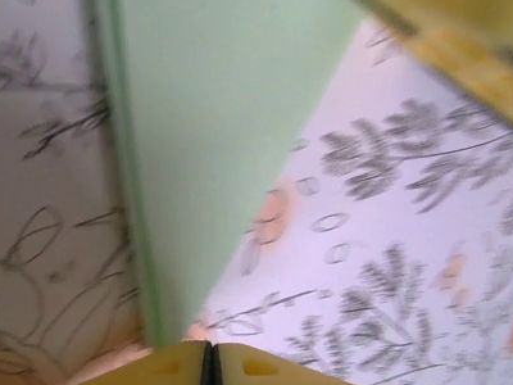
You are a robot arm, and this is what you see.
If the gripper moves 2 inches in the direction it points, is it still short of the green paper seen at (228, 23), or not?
no

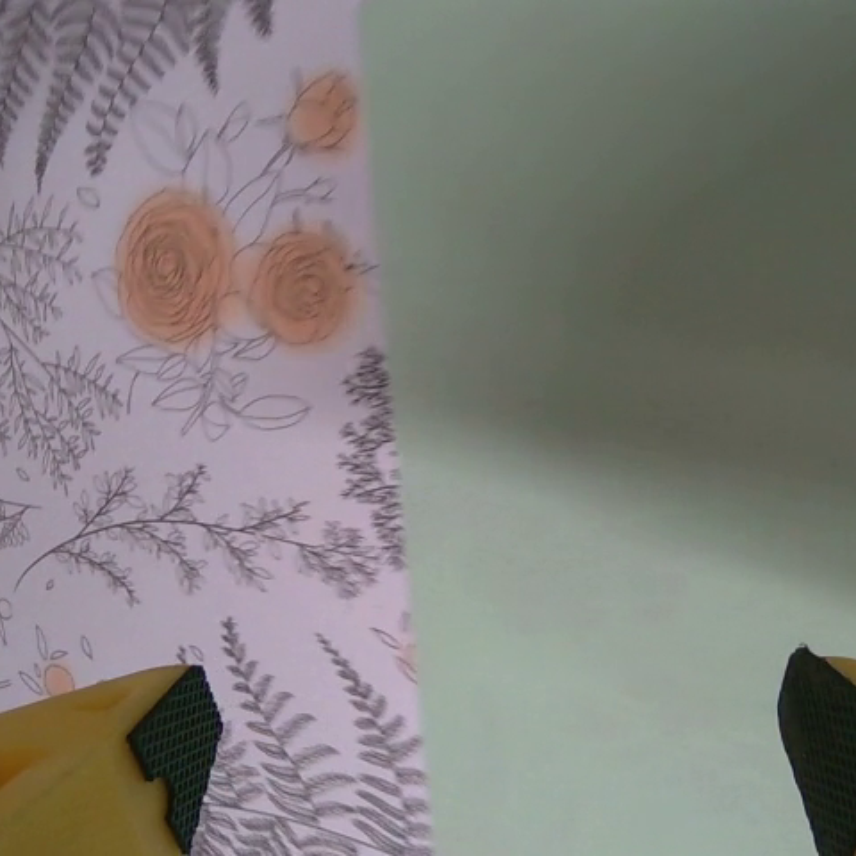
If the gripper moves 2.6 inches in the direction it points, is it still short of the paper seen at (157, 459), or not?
yes

